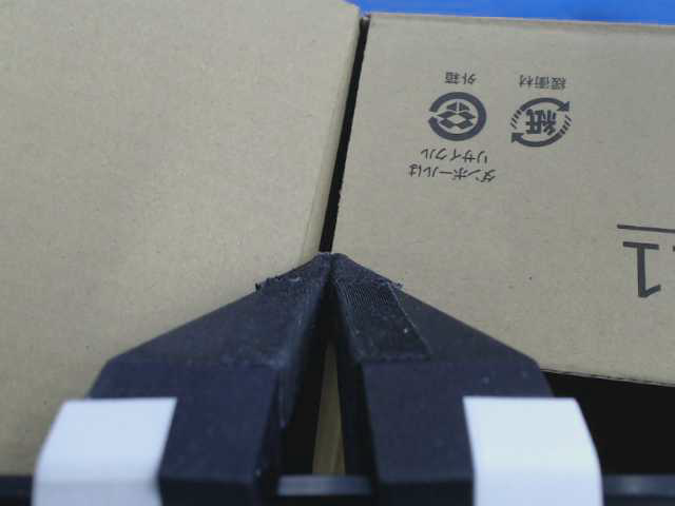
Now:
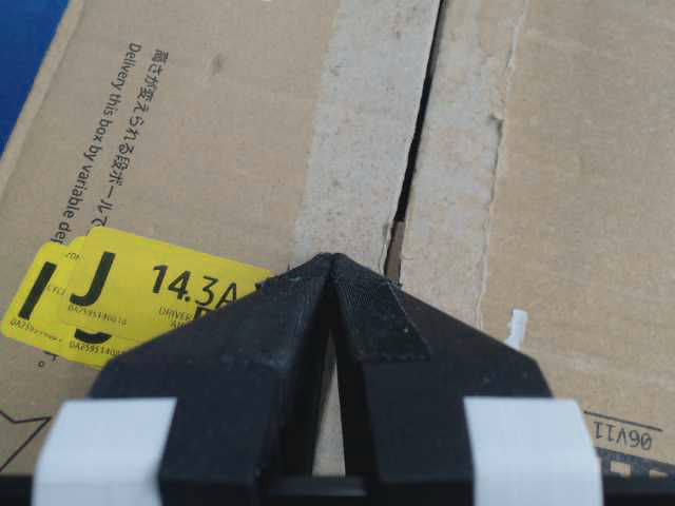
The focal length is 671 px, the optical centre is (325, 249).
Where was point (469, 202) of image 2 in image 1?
out of view
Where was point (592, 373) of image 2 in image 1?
out of view
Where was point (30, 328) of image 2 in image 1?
out of view
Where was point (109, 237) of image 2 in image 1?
out of view
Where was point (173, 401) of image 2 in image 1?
on the gripper
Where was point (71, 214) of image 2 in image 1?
out of view
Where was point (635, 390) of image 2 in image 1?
out of view
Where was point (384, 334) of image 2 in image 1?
on the gripper
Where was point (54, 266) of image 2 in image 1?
out of view
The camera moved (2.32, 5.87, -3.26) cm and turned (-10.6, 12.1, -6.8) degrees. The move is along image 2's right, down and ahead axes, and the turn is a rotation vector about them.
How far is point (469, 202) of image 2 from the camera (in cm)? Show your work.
In image 1: out of view, so can't triangulate
Depth ≈ 21.3 cm
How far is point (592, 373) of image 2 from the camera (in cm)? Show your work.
In image 1: out of view, so can't triangulate
Depth ≈ 20.0 cm
